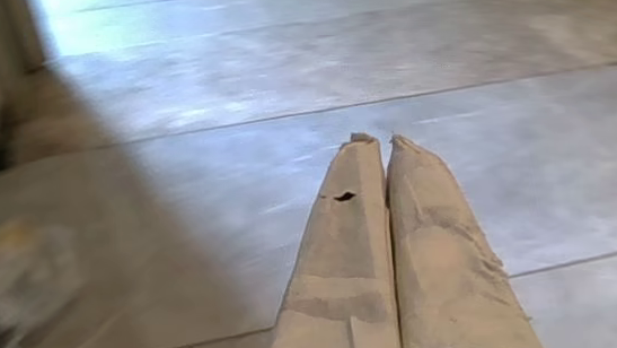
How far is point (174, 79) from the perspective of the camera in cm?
122.3

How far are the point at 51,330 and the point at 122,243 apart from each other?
0.150m

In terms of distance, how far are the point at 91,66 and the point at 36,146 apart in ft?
0.676

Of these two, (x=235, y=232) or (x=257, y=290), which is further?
(x=235, y=232)

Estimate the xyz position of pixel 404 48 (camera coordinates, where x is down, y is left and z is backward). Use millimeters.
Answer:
(-218, -166, -1283)

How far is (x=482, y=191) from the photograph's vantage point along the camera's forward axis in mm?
1039

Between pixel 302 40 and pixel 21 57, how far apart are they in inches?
18.34

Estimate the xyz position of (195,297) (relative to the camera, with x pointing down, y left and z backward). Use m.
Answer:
(0.155, 0.141, -0.912)

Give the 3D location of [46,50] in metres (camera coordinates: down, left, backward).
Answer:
(-0.203, 0.432, -1.217)

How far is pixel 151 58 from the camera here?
127.0cm

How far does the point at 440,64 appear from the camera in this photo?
125.0 cm

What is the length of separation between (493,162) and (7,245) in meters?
0.672

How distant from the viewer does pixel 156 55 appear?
127.0 cm

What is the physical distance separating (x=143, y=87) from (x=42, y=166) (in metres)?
0.220

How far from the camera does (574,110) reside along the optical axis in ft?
3.827

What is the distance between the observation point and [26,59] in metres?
1.191

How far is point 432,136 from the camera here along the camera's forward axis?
1125 millimetres

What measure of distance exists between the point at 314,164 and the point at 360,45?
0.307 metres

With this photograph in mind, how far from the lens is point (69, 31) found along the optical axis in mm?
1327
